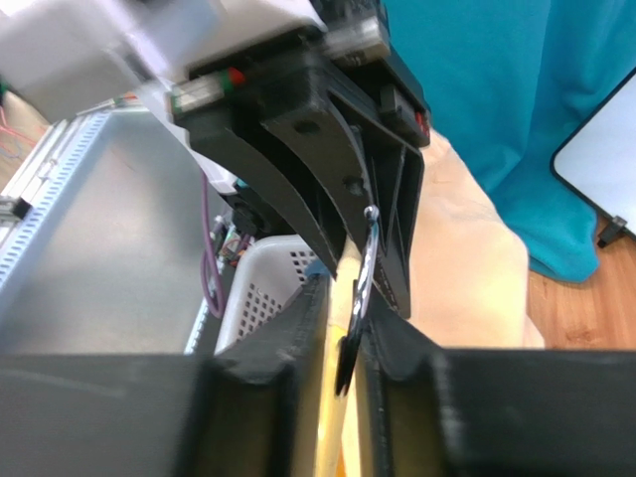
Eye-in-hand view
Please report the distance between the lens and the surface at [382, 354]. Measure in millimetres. roughly 80 mm
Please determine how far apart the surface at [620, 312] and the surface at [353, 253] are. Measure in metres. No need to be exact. roughly 0.41 m
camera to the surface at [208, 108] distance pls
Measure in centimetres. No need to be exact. roughly 14 cm
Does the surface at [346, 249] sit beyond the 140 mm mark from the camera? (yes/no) yes
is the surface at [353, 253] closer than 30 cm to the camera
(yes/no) yes
